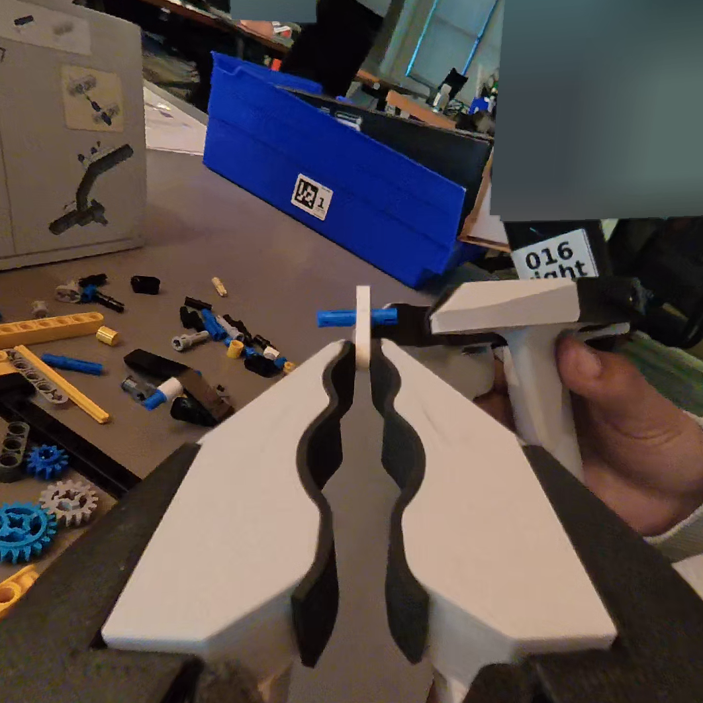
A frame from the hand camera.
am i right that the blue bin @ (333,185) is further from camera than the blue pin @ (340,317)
Yes.
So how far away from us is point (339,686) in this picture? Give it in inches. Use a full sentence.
The camera is separated from point (339,686) by 6.5in.
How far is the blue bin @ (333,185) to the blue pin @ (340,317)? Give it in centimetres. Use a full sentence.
The blue pin @ (340,317) lies at a distance from the blue bin @ (333,185) of about 38.2cm.
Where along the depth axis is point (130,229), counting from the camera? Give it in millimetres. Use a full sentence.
From where the picture was taken, point (130,229) is about 356mm away.
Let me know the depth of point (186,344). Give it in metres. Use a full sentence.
The estimated depth of point (186,344) from the camera is 0.288m.
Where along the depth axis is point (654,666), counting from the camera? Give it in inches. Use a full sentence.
Point (654,666) sits 2.3in from the camera.
